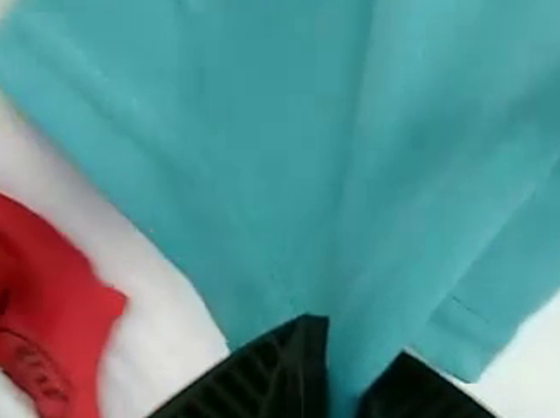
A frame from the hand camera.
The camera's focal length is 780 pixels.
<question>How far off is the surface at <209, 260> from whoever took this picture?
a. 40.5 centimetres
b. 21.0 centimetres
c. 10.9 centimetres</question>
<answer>b</answer>
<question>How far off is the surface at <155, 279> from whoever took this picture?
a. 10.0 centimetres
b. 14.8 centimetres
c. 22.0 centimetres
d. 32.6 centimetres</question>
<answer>c</answer>
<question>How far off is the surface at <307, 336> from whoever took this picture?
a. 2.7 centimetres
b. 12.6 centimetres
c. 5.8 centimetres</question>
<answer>b</answer>
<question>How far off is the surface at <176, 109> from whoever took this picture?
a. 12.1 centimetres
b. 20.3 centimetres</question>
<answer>b</answer>
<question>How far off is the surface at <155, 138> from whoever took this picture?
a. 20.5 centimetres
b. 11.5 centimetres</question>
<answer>a</answer>
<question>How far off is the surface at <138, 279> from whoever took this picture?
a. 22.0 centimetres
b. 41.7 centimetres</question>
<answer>a</answer>
